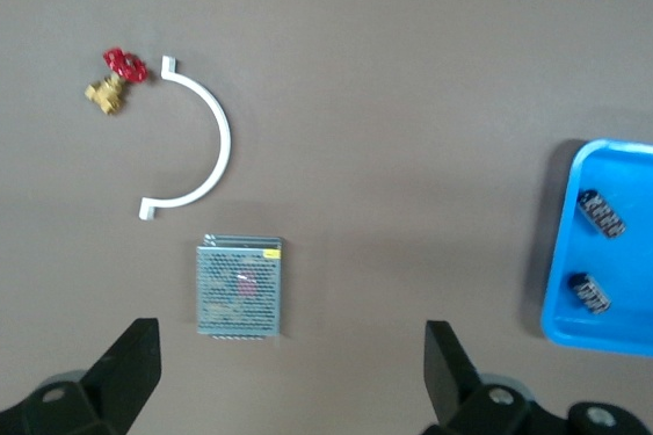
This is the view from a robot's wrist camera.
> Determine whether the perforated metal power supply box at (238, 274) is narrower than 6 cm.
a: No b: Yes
a
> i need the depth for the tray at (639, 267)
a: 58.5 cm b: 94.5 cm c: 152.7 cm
a
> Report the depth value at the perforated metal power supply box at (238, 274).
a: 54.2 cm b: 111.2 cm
a
